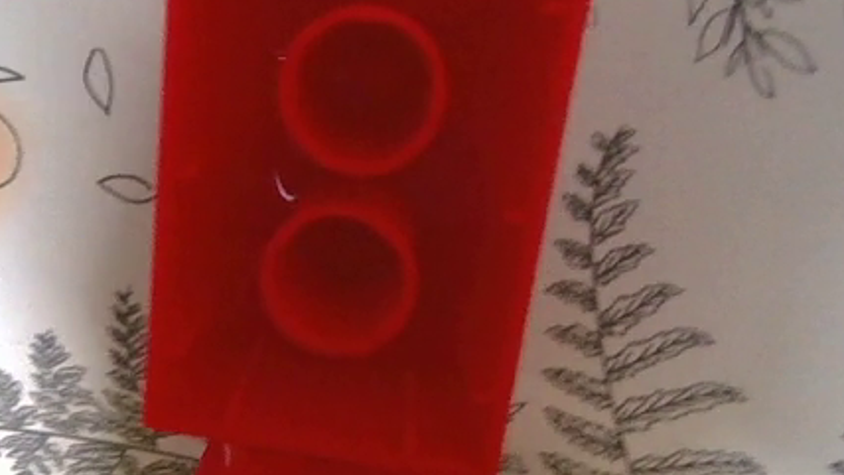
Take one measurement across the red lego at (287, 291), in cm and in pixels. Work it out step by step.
Actual span ≈ 3.1 cm
Endpoints: (155, 282), (524, 308)
Span in the image = √((524 - 155)² + (308 - 282)²) = 370 px
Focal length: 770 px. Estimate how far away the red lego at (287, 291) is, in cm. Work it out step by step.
Distance = focal length × actual span / span in the image = 770 × 3.1 / 370 = 6.5 cm
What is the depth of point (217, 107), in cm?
6.3
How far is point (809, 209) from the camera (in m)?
0.080
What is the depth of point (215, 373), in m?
0.071
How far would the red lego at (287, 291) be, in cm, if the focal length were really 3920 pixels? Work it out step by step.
Distance = focal length × actual span / span in the image = 3920 × 3.1 / 370 = 32.8 cm
